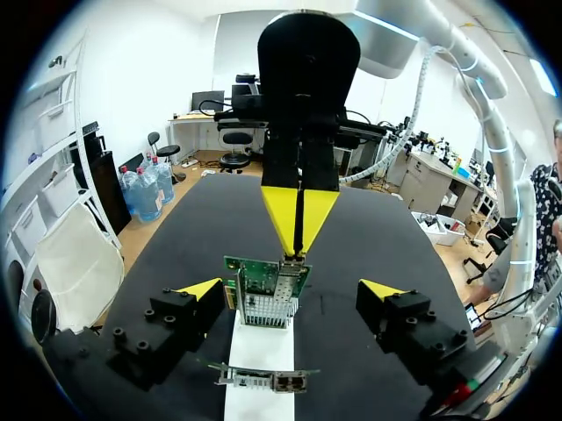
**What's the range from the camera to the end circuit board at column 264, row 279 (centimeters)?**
12.7 centimeters.

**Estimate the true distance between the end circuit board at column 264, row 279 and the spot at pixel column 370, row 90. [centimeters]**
304.5 centimeters.

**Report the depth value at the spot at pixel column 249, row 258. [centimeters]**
31.6 centimeters.

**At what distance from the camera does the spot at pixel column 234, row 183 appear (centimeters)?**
52.3 centimeters.

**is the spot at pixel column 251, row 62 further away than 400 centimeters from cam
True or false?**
False.

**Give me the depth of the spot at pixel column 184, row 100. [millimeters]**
2169 millimeters.

